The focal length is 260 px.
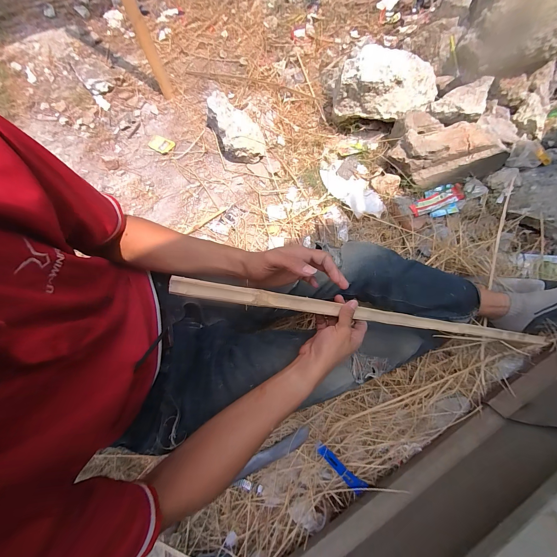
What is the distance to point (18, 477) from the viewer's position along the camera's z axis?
7.52 inches

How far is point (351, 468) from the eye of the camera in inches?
24.96

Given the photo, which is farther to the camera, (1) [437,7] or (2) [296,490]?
(1) [437,7]

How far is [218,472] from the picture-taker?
12.67 inches

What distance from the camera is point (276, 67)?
1.15 m

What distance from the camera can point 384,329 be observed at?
55.8cm

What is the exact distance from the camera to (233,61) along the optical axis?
45.77 inches

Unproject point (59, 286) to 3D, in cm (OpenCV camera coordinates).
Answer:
(-23.3, 0.8, 27.4)

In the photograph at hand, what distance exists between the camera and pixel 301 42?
1.18 meters

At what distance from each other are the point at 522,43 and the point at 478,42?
0.16 metres

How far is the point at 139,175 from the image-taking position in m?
1.01

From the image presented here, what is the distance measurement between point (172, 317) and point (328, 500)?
0.59 m

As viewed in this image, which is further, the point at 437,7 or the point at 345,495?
the point at 437,7

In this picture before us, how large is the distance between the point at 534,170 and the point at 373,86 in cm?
62.3

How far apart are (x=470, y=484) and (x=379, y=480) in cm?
21.0

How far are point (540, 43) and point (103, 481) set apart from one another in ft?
5.05

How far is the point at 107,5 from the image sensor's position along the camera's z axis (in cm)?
124.5

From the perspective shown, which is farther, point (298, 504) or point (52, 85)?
point (52, 85)

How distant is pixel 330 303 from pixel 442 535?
456 millimetres

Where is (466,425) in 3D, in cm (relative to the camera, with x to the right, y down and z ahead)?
(46.7, 36.5, 63.7)

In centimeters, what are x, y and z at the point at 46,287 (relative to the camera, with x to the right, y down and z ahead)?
(-23.0, 0.8, 25.4)

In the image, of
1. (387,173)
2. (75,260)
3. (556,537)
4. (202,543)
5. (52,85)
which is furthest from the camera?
(52,85)

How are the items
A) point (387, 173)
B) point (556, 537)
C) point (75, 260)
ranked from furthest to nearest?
point (387, 173) → point (556, 537) → point (75, 260)
